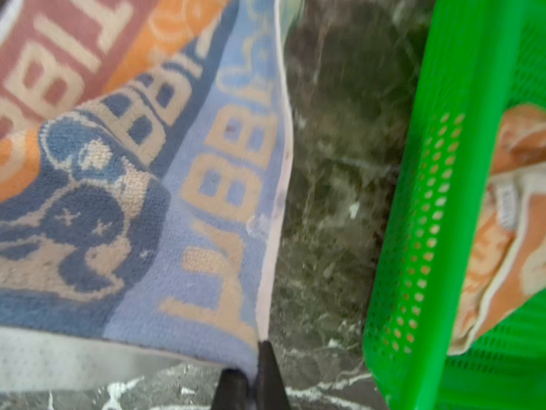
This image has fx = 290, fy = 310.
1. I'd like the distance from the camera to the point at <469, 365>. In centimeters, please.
26.8 cm
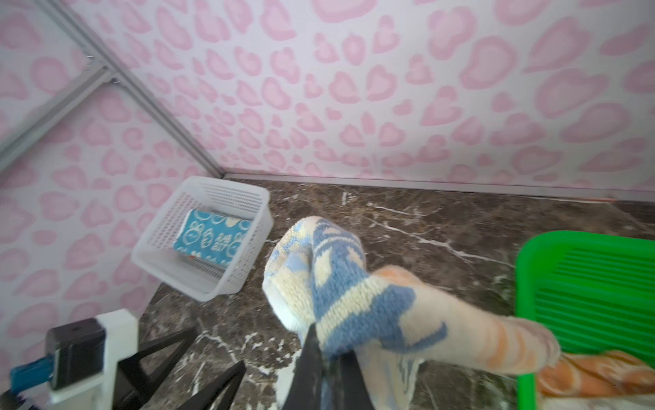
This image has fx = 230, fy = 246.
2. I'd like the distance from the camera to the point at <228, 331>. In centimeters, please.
52.0 cm
